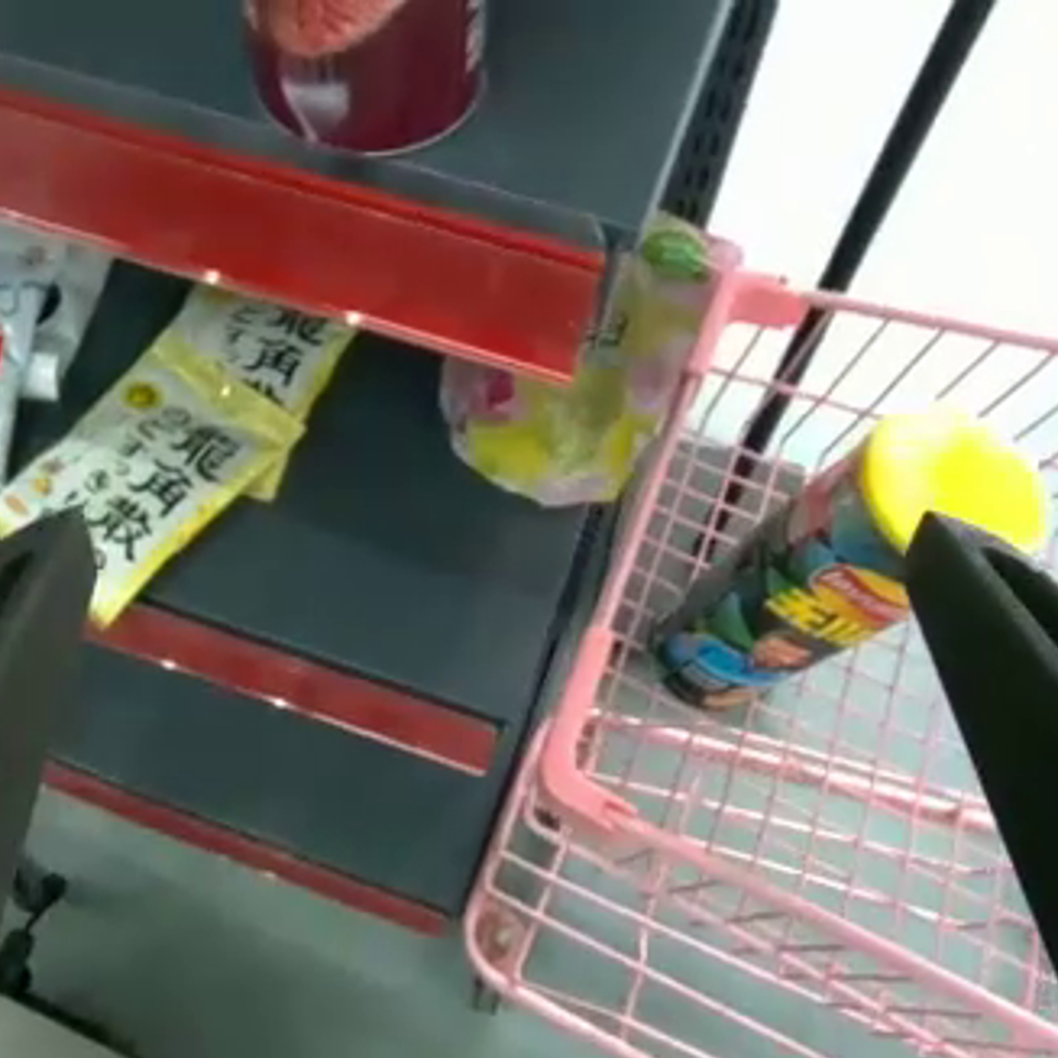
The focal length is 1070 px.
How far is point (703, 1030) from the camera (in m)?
1.043
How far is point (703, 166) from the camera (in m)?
0.620
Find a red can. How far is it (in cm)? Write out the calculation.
Position in the image: (363, 63)
Edge pixels: (257, 76), (480, 76)
Apparent size = 480 - 257 = 223 px
Real size ~ 5.9 cm
Distance = focal length * real size / apparent size = 1070 * 5.9 / 223 = 28.3 cm
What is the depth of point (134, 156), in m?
0.314
